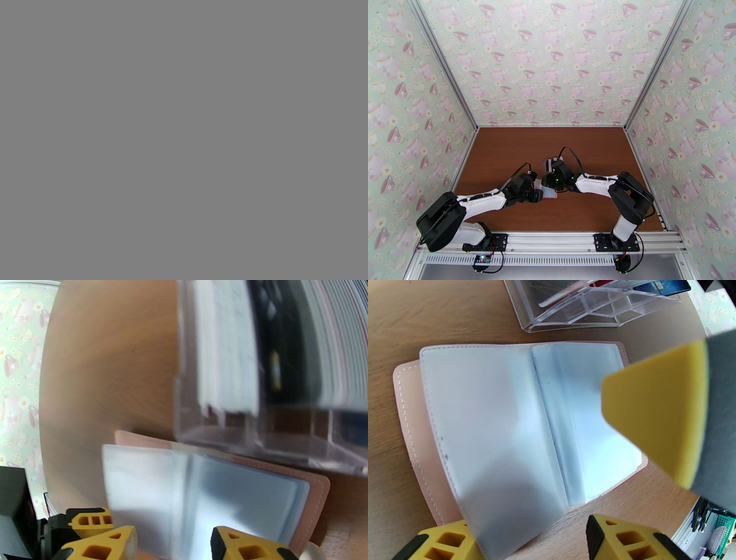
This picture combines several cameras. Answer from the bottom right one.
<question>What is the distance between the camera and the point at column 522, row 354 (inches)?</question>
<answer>Close to 4.0 in.</answer>
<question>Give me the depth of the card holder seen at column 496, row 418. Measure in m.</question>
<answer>I'd say 0.086 m.</answer>
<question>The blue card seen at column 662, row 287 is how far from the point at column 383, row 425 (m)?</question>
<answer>Estimated: 0.191 m.</answer>
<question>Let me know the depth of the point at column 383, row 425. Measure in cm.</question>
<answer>7.1 cm from the camera.</answer>
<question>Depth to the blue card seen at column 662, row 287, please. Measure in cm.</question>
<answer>It's about 8.6 cm away.</answer>
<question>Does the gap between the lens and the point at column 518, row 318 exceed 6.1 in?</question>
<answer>No</answer>
